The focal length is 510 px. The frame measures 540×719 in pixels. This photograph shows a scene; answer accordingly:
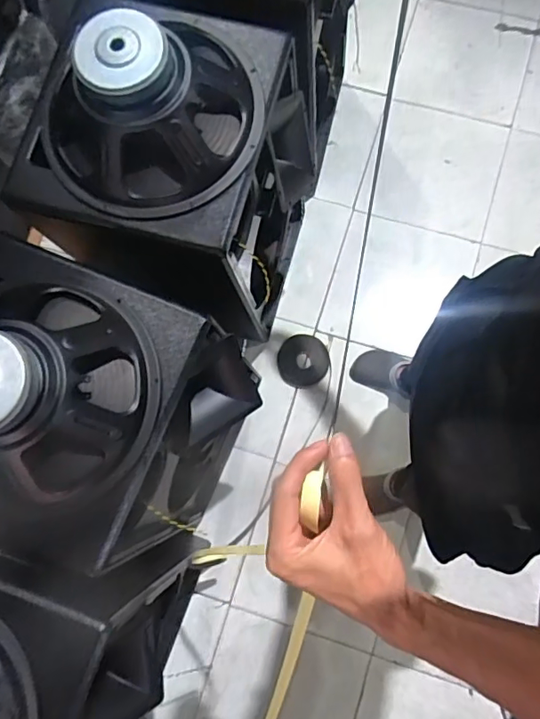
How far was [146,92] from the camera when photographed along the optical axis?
73.5 cm

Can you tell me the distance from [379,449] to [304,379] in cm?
28.6

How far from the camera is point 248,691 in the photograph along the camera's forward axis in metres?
1.326

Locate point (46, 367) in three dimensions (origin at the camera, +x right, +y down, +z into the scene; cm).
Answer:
(-29.8, 1.0, 70.9)

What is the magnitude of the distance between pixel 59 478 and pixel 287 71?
2.579 feet

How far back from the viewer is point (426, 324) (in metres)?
1.515

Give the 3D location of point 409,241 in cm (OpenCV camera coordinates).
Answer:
(41.8, -35.1, 150.6)

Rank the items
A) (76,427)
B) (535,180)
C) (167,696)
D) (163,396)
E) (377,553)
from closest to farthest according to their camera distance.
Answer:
(377,553)
(76,427)
(163,396)
(167,696)
(535,180)

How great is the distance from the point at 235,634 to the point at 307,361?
0.745 meters

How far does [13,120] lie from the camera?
137.3 centimetres

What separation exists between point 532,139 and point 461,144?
0.223 metres

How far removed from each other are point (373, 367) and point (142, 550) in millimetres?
793

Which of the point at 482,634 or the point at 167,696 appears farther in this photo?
the point at 167,696

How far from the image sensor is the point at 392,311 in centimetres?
150.4

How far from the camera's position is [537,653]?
0.338m

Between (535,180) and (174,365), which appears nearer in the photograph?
(174,365)

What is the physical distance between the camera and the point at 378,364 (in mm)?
1453

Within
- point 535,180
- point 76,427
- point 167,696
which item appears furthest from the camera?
point 535,180

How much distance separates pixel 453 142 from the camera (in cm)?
152.9

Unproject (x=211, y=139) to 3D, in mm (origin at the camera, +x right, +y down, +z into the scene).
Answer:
(-94, -359, 847)

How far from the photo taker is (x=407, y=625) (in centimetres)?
31.5

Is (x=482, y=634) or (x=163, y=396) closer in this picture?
(x=482, y=634)

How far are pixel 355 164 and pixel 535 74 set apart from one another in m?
0.641
